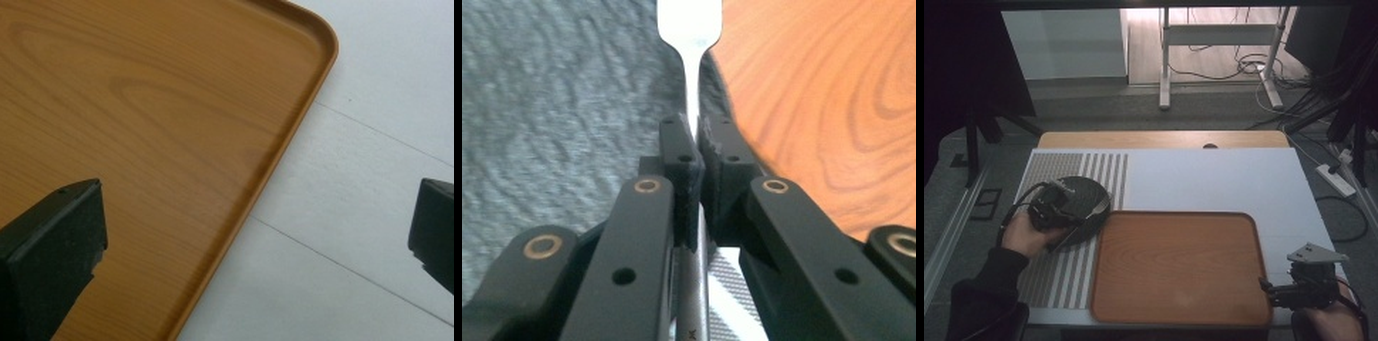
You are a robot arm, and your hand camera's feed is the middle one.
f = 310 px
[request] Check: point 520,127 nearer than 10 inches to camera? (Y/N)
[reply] Y
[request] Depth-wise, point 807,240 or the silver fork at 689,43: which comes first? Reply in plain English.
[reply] Of point 807,240 and the silver fork at 689,43, the lower depth value goes to point 807,240.
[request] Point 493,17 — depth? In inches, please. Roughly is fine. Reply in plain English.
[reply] The distance from the camera to point 493,17 is 5 inches.
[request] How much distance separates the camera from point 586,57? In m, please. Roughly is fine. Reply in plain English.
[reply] The estimated depth of point 586,57 from the camera is 0.15 metres.
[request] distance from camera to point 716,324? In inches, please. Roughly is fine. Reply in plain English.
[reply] Seen from the camera, point 716,324 lies at a depth of 6 inches.
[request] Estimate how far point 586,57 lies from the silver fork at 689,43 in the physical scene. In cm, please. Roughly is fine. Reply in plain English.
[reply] The estimated distance from point 586,57 to the silver fork at 689,43 is 6 centimetres.
